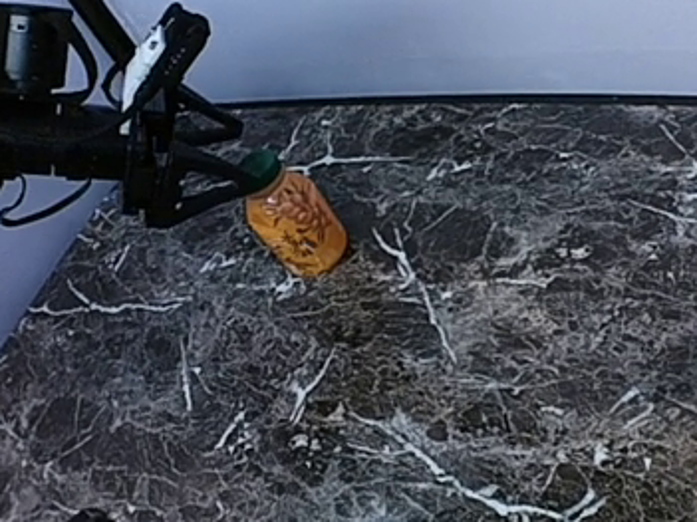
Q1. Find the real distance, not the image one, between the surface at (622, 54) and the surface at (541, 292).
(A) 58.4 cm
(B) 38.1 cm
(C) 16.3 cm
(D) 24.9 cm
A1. D

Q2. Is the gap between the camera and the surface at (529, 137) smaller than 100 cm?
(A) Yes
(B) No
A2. A

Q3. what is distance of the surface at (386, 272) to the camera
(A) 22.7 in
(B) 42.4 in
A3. A

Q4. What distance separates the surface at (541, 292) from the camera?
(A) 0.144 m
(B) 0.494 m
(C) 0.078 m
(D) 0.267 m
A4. B

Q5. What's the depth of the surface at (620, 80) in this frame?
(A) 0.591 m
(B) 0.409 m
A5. A

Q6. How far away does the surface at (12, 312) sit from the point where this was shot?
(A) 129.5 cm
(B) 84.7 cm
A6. B

